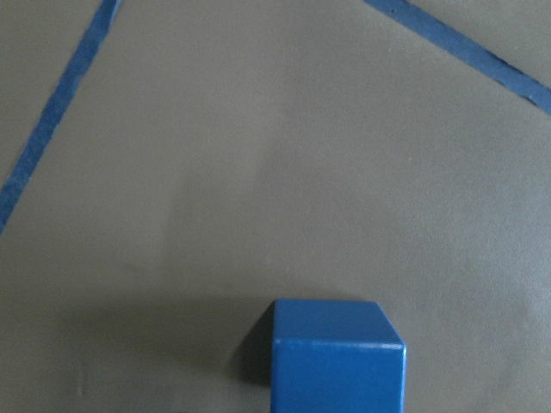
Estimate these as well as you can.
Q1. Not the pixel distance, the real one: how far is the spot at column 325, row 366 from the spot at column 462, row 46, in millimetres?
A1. 153 millimetres

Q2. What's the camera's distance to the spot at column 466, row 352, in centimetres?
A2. 19.6 centimetres

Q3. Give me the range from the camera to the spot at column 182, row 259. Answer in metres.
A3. 0.196 metres

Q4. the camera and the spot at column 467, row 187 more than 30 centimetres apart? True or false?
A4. false

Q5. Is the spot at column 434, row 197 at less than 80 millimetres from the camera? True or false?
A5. false

